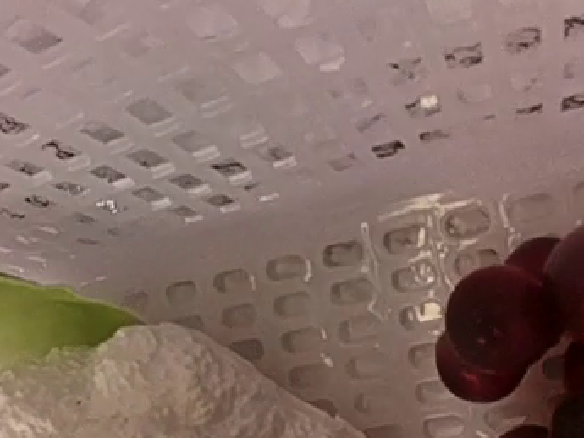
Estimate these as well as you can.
### What's the z-distance of the spot at (373, 41) from the camera?
[A] 8 cm
[B] 5 cm
A

### i need the depth for the spot at (175, 163)
[A] 38 cm
[B] 21 cm
[C] 69 cm
[D] 11 cm
D

### Between the spot at (271, 16) and the spot at (462, 235), what's closest to the camera?
[A] the spot at (462, 235)
[B] the spot at (271, 16)
B

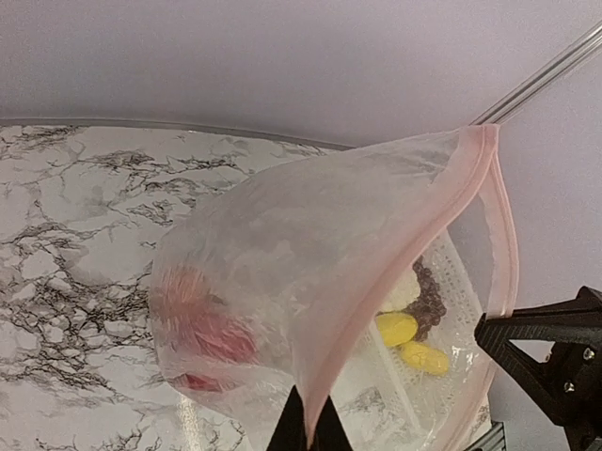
### What's the z-distance of the spot at (106, 343) from the camera?
[A] 67 cm
[B] 131 cm
[C] 17 cm
[D] 34 cm
D

### i need the depth for the spot at (531, 387)
[A] 3 cm
[B] 1 cm
[C] 6 cm
[D] 13 cm
D

### Between the spot at (518, 52) and the spot at (529, 194), what's closest to the camera?
[A] the spot at (529, 194)
[B] the spot at (518, 52)
B

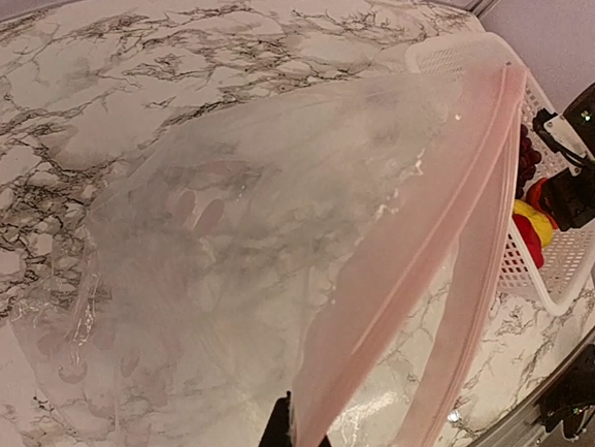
### What's the z-distance of the spot at (167, 76) from the camera?
[A] 54 cm
[B] 35 cm
B

### i need the depth for the spot at (210, 436)
[A] 53 cm
[B] 27 cm
B

### Between the spot at (306, 294) and the spot at (81, 320), what's closest to the camera?
[A] the spot at (306, 294)
[B] the spot at (81, 320)
B

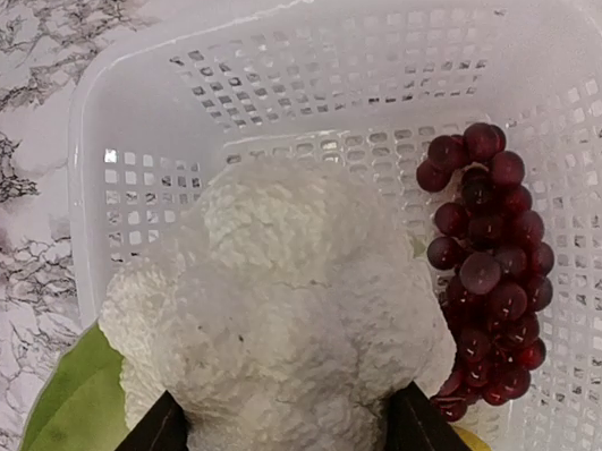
### What's the z-distance of the spot at (102, 273) from the camera?
[A] 36 cm
[B] 16 cm
B

### i need the depth for the spot at (276, 196)
[A] 9 cm
[B] 5 cm
A

### Between the spot at (242, 60) and the spot at (7, 300), what's closest to the camera?
[A] the spot at (242, 60)
[B] the spot at (7, 300)
A

